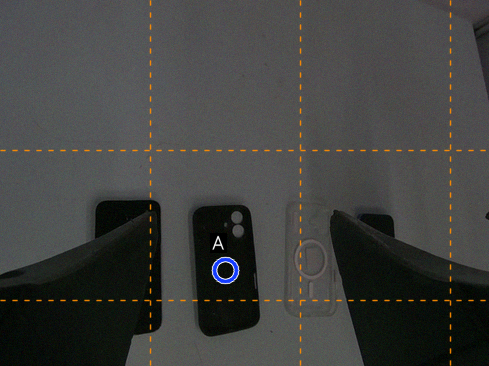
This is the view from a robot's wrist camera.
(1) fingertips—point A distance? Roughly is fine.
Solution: around 23 centimetres
